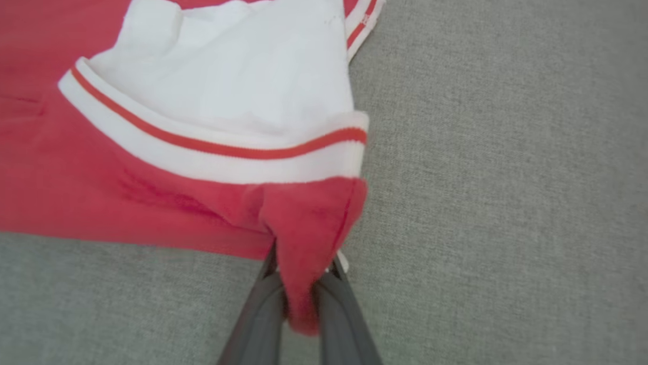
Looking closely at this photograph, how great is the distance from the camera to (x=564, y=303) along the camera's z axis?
135 mm

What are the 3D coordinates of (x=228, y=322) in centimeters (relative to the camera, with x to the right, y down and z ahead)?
(-4.1, 6.0, 12.0)

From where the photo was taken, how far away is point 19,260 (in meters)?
0.121

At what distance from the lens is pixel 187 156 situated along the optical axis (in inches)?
5.05

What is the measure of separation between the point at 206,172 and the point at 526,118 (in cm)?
17.2

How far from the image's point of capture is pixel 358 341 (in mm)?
60

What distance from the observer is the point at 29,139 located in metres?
0.131

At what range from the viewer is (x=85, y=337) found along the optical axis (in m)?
0.114

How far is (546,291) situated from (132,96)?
220 mm

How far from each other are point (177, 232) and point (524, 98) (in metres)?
0.198

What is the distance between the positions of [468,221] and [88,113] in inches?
7.54

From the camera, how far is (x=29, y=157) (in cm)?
12.8

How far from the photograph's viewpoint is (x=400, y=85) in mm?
165

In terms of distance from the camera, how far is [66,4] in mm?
163

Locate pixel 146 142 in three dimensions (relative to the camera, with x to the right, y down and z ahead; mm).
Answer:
(-83, -19, 130)

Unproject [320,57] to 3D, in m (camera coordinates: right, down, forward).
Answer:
(-0.002, -0.060, 0.141)

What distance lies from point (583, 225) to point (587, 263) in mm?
19

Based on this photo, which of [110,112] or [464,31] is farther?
[464,31]

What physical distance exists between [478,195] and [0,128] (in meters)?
0.244

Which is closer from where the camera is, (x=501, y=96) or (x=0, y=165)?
(x=0, y=165)

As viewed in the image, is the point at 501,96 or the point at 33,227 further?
the point at 501,96
